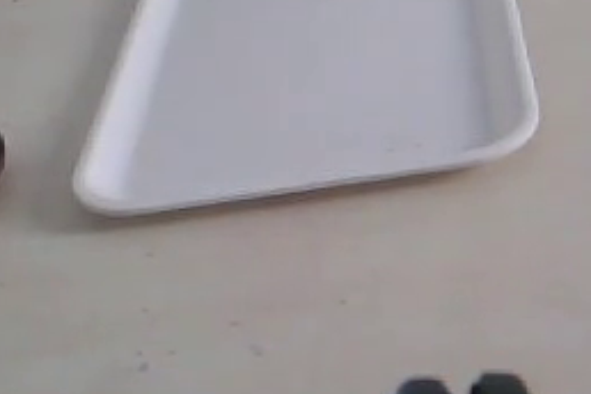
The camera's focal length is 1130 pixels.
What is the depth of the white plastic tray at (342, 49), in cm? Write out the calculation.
Actual size ≈ 19.4 cm
Edge pixels: (108, 86), (518, 25)
Size in pixels = √((518 − 108)² + (86 − 25)²) = 415 px
Distance = focal length × actual size / size in pixels = 1130 × 19.4 / 415 = 52.8 cm
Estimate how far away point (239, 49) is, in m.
0.561
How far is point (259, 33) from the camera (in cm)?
57.2
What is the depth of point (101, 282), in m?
0.428
